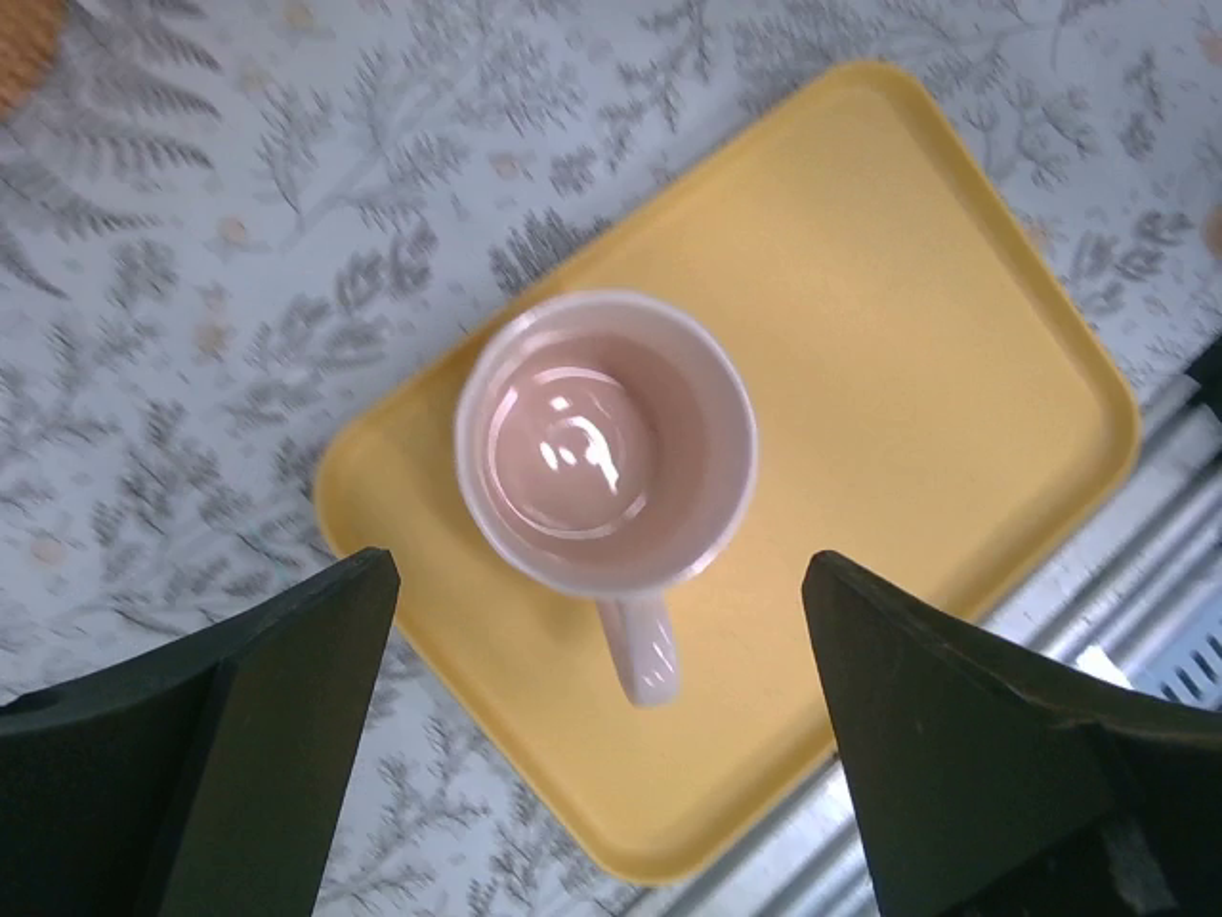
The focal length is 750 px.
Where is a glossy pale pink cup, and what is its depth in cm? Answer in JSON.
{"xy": [604, 421], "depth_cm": 29.2}
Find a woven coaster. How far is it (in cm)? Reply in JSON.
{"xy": [31, 65], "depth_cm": 26.5}
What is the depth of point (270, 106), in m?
0.282
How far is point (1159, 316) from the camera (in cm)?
34.8
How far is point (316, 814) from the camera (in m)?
0.111
